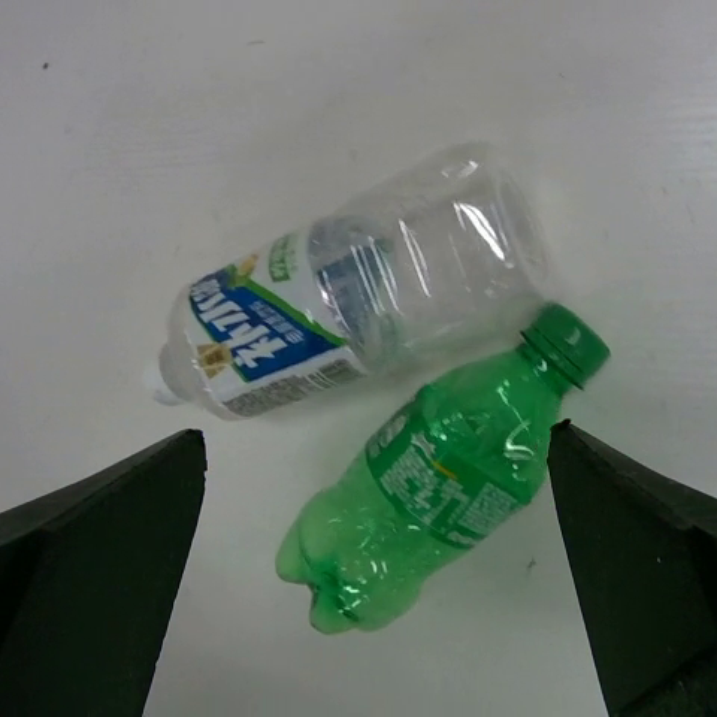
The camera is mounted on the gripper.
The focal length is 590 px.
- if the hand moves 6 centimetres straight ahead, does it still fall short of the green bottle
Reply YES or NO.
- NO.
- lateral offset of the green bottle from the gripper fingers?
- Maybe 3 centimetres to the right.
